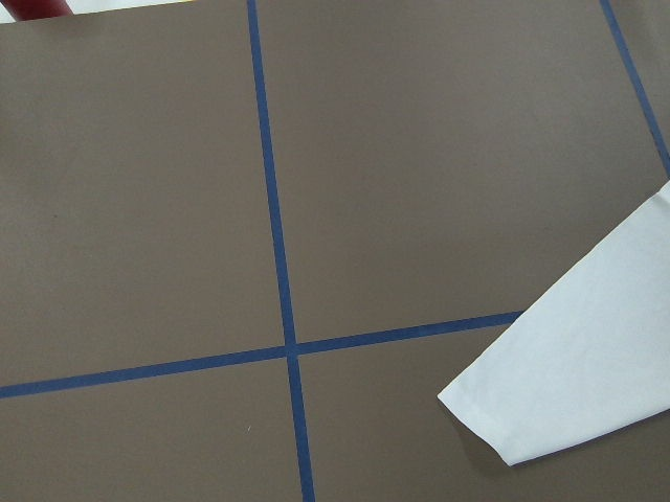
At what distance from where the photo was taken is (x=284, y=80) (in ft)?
1.693

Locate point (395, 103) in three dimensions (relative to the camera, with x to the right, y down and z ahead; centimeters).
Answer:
(6.2, -15.8, 50.9)

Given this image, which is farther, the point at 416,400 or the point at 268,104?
the point at 268,104

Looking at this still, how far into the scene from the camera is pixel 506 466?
0.407 m

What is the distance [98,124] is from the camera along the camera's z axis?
498 millimetres

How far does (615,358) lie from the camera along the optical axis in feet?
1.422

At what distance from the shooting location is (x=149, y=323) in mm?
439

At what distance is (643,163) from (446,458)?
0.353m

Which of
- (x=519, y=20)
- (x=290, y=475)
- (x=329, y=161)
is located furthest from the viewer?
(x=519, y=20)

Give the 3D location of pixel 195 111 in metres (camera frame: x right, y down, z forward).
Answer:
(-0.145, -0.148, 0.504)

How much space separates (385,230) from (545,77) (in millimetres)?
248

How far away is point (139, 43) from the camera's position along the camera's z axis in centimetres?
52.8

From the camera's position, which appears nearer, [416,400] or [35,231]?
[416,400]

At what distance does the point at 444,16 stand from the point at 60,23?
1.398 feet

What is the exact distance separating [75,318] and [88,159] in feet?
0.526

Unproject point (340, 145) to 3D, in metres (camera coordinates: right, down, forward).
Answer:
(0.005, -0.110, 0.494)

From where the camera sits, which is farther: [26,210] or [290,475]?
[26,210]

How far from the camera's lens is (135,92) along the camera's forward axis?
0.510m

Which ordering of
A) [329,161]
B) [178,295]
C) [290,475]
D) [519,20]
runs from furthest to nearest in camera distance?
1. [519,20]
2. [329,161]
3. [178,295]
4. [290,475]

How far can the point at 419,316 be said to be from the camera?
0.444 m

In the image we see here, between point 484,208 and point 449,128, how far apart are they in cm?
9.3

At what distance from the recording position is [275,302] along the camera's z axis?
44.6cm

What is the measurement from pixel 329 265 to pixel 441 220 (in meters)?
0.118
